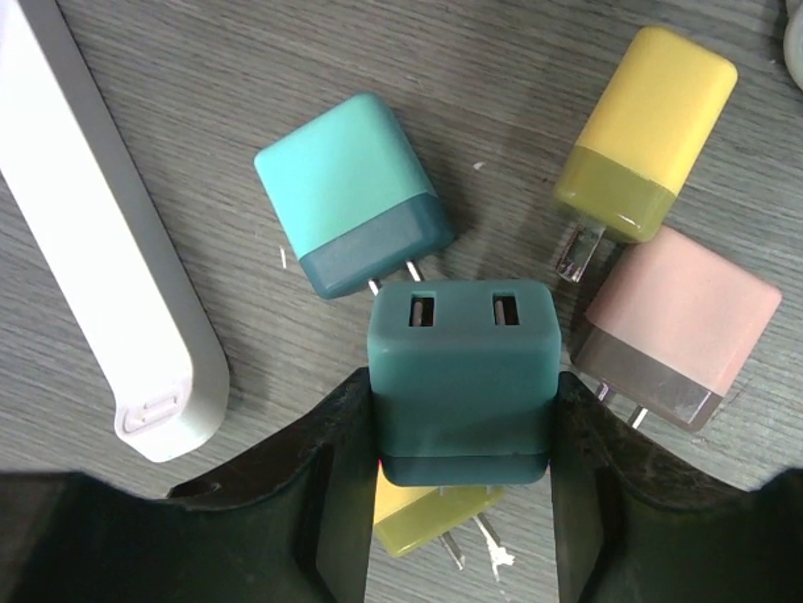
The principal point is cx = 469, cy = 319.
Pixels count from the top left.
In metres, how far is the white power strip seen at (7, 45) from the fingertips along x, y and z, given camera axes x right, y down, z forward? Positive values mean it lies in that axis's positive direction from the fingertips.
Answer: (-0.133, -0.098, 0.016)
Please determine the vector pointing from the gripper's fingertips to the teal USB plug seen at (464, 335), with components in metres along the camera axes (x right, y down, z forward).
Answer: (0.001, -0.015, -0.032)
